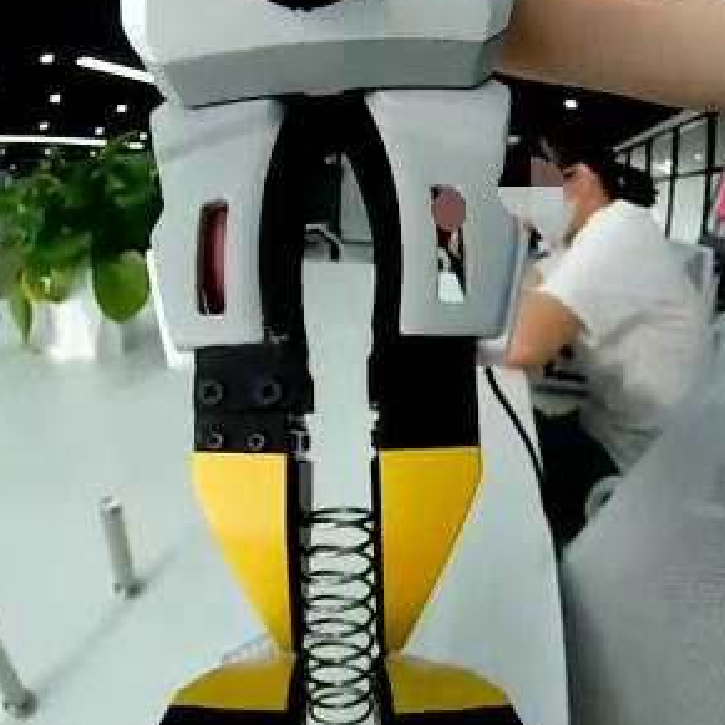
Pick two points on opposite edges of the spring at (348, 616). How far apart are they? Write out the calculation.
Actual span ≈ 1.6 cm
Edge pixels: (302, 616), (377, 616)
Span in pixels = 377 − 302 = 75 px
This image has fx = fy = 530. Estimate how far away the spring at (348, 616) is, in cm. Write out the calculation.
Distance = focal length × actual span / span in pixels = 530 × 1.6 / 75 = 11.3 cm
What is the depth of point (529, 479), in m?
0.410
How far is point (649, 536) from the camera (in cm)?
24.3
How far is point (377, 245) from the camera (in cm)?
11.1
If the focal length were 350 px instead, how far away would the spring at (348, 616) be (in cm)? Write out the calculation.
Distance = focal length × actual span / span in pixels = 350 × 1.6 / 75 = 7.5 cm
